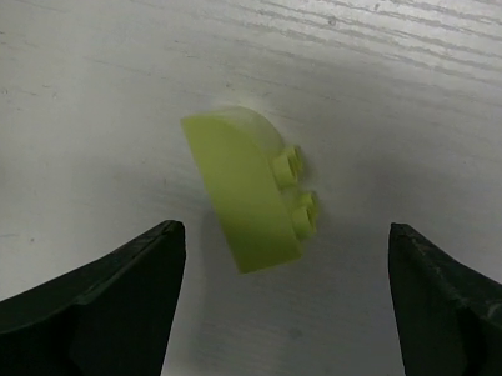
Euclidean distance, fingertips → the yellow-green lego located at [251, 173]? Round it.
1in, roughly.
